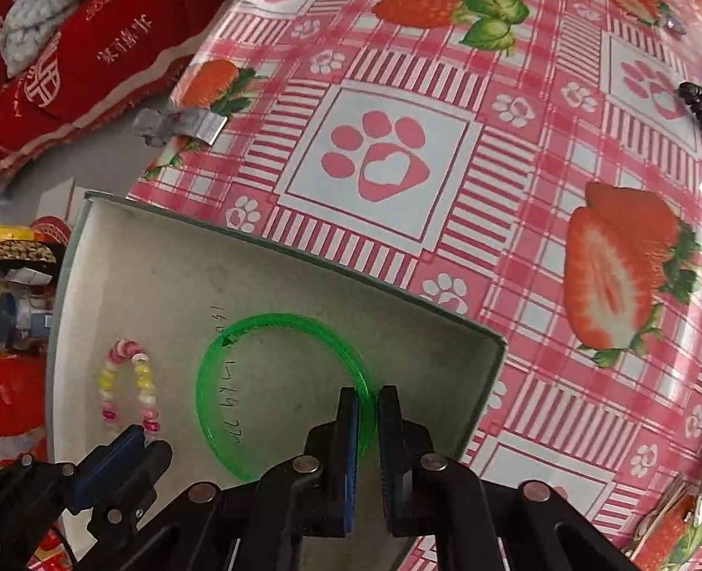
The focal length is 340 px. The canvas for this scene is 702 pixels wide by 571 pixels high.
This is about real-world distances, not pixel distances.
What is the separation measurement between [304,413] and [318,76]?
0.161m

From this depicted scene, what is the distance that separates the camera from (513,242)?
122mm

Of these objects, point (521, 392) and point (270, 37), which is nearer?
point (521, 392)

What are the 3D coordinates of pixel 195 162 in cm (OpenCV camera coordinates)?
(-8.6, -7.0, 16.4)

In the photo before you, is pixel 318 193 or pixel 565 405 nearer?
pixel 565 405

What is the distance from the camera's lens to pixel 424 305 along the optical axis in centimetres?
9.7

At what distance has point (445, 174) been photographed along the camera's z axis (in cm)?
13.1

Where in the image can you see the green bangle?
(287,395)

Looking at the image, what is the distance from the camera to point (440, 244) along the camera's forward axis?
129 millimetres

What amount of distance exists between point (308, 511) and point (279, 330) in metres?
0.077

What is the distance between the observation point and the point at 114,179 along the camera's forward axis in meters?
0.889

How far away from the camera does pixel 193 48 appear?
26.22 inches

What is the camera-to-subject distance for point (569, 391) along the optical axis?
0.363ft

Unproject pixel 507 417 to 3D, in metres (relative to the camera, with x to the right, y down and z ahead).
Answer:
(0.062, 0.052, 0.116)

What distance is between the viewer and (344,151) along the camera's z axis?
0.142m

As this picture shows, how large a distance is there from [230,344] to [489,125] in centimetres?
14.7

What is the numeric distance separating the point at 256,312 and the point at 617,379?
15.8cm
